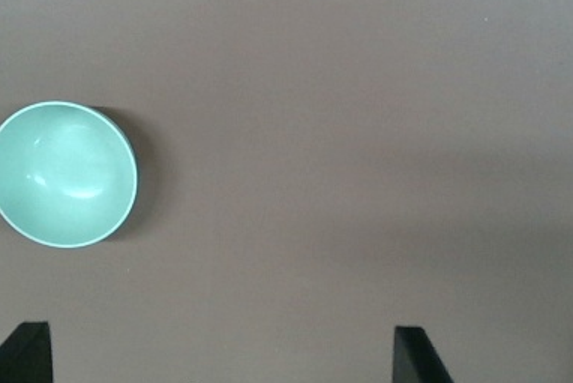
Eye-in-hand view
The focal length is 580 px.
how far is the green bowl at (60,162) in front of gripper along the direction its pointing around 40.3 cm
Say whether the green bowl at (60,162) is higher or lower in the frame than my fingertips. higher
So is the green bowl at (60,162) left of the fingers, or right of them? left
